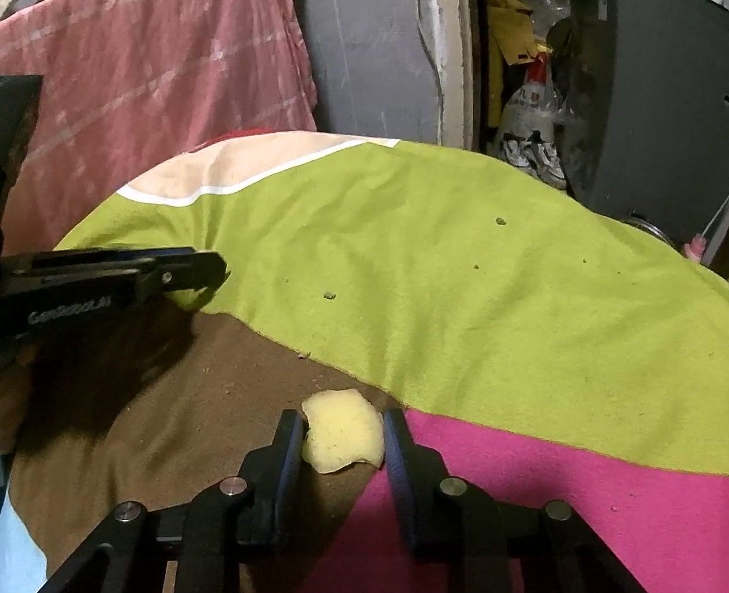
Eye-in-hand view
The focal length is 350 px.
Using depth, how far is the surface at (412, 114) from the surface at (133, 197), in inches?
About 19.4 inches.

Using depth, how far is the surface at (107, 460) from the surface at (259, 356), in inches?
About 3.1 inches.

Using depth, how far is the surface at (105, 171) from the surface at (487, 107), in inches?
About 53.0 inches.

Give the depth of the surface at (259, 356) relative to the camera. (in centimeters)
About 13.7 centimeters.

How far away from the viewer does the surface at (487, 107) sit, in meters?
About 1.192 meters.

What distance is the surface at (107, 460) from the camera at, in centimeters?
About 10.0 centimeters.

